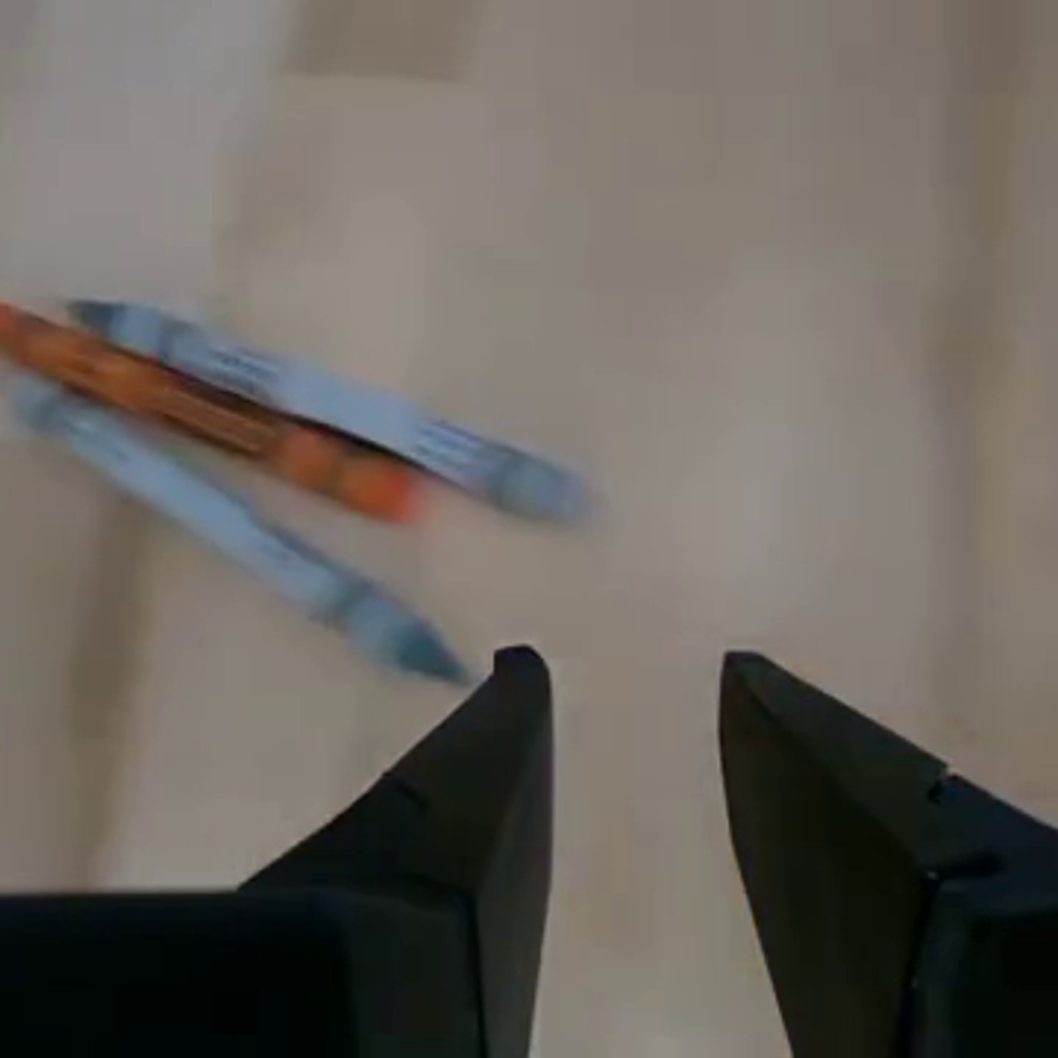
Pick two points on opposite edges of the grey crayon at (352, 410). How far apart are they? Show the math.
True size ≈ 9.3 cm
Edge pixels: (89, 300), (585, 509)
Size in pixels = sqrt((585 - 89)^2 + (509 - 300)^2) = 538 px
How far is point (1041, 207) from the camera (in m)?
0.151
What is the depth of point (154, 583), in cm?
15.9
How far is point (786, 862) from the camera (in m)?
0.083
